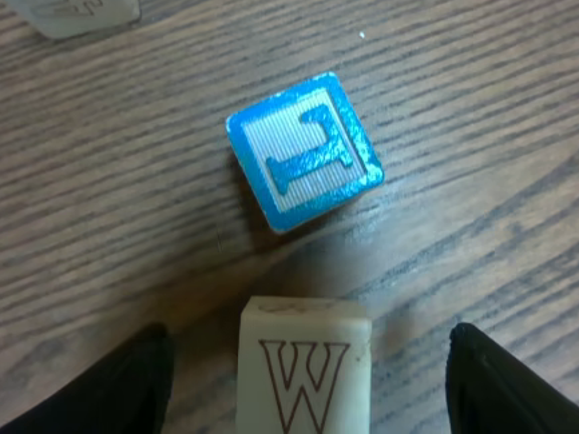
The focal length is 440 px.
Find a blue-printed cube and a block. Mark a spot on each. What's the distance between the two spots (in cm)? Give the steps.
Blue-printed cube: at (300, 142), depth ~ 10.1 cm
Block: at (304, 362), depth ~ 9.5 cm
Gap in the image plane ~ 4.9 cm
Depth gap = 10.1 - 9.5 = 0.6 cm
Total distance = sqrt(gap in the image plane**2 + depth gap**2) = sqrt(4.9**2 + 0.6**2) = 4.9 cm
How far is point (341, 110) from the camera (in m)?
0.102
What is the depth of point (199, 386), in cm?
12.4
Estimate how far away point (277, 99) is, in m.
0.102
